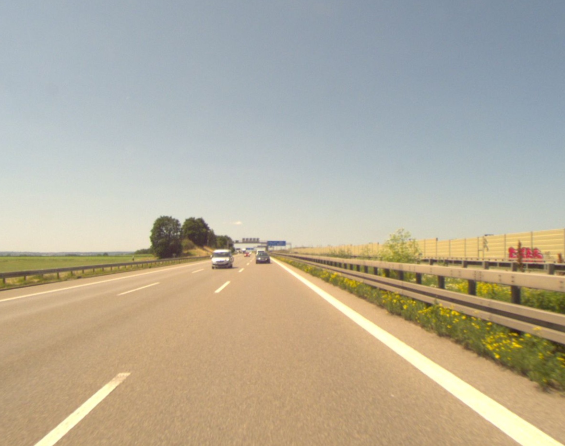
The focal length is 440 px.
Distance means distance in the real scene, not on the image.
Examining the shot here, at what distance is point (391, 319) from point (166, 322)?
531cm

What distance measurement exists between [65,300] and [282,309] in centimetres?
865

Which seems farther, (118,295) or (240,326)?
(118,295)

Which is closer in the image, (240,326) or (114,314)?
(240,326)

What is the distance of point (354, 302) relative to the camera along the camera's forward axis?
1323 cm

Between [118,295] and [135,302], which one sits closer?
[135,302]

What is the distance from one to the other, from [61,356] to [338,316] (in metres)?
6.32

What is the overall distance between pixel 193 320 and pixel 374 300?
5292 millimetres

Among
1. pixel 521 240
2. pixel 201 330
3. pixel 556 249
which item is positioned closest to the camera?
pixel 201 330

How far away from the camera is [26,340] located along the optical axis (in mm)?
8346

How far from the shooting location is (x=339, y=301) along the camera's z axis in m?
13.7

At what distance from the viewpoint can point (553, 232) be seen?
4383cm

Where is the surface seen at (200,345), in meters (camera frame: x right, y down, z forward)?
(-1.51, 2.22, 7.72)

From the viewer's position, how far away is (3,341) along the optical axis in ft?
27.3

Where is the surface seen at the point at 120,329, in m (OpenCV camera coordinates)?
(-3.70, 2.41, 9.54)

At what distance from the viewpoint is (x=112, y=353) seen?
7.14 metres

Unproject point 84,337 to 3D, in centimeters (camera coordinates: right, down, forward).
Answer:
(-401, 232, 845)

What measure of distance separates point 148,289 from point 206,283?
366 centimetres

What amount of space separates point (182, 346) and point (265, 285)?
12803 millimetres

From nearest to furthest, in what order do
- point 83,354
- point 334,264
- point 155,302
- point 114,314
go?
point 83,354, point 114,314, point 155,302, point 334,264

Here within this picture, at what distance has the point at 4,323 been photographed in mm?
10697

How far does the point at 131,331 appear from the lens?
9174 millimetres

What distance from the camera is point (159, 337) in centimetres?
853
